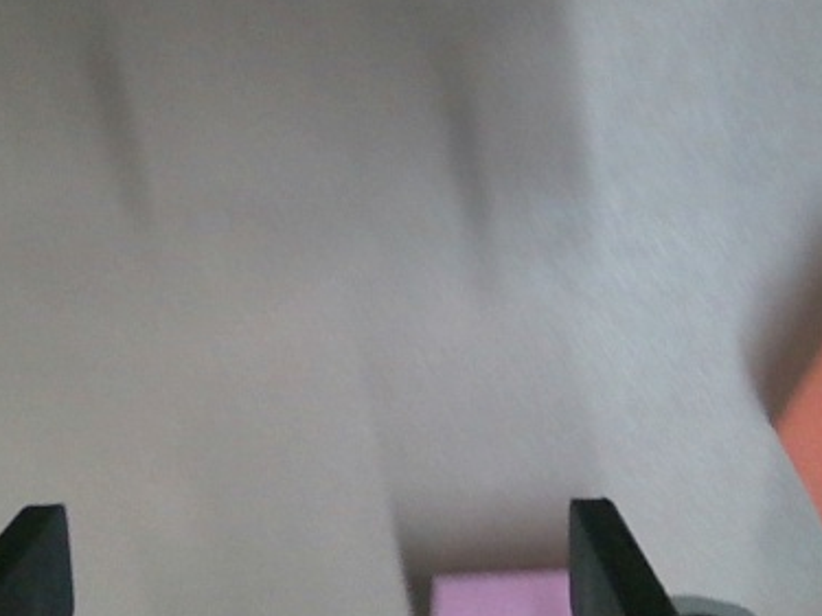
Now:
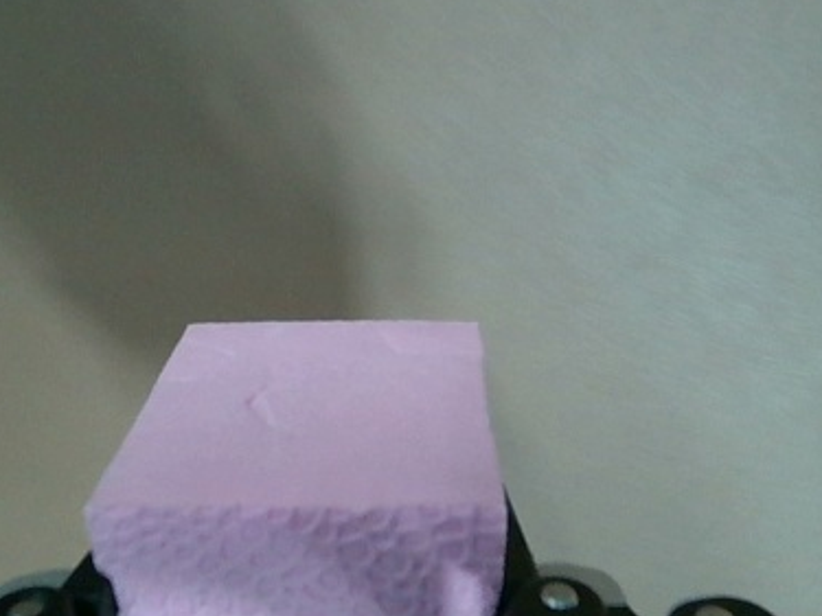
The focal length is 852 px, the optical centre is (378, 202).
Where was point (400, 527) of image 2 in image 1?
out of view
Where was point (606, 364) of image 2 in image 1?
out of view
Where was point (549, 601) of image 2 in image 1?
on the gripper
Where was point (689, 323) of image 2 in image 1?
out of view
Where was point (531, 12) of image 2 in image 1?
out of view
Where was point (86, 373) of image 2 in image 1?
out of view
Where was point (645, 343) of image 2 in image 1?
out of view
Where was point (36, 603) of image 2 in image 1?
on the gripper
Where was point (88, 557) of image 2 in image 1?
on the gripper
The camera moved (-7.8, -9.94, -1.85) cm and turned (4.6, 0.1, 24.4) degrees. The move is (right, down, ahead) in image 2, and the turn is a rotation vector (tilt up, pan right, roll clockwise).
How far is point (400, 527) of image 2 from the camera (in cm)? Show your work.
In image 1: out of view, so can't triangulate
Depth ~ 11.1 cm
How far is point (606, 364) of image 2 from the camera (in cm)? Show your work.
In image 1: out of view, so can't triangulate
Depth ~ 24.1 cm
